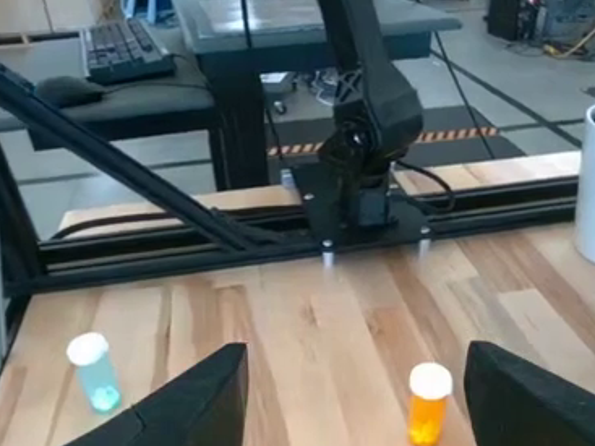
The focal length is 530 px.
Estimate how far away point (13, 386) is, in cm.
43.4
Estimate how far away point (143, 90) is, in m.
0.917
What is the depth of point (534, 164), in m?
0.726
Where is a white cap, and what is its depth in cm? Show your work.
Location: (88, 346)
Opposite edges: (68, 358), (104, 340)
Size in the image = sqrt((104 - 68)**2 + (358 - 340)**2) = 40 px
True size ~ 2.8 cm
Distance from the camera = focal length * true size / size in the image = 530 * 2.8 / 40 = 37.1 cm
